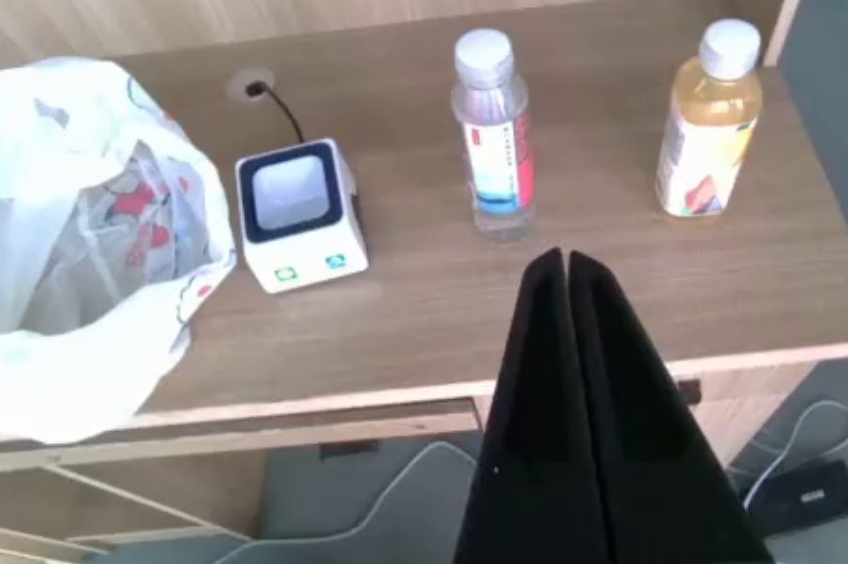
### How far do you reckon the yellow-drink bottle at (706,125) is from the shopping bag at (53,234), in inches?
23.8 in

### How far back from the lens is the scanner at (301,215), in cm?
Close to 51.7 cm.

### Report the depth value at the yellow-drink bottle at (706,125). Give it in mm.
Approximately 462 mm.

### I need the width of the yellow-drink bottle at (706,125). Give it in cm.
Somewhere near 6.5 cm.

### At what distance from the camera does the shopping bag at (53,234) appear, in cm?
Looks like 58.5 cm.

